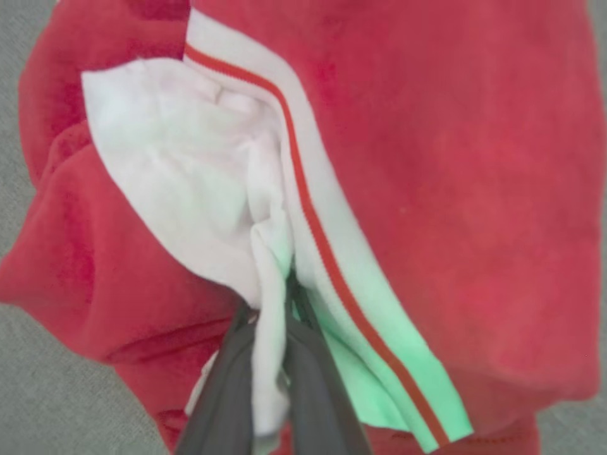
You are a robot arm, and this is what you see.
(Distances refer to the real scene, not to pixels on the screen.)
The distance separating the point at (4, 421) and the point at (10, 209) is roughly nine centimetres.
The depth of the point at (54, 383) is twelve centimetres.
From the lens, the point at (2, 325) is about twelve centimetres away.
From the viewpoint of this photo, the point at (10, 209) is twelve centimetres away.
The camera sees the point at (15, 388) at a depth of twelve centimetres.
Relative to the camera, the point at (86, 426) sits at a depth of twelve centimetres.
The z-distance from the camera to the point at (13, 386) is twelve centimetres.
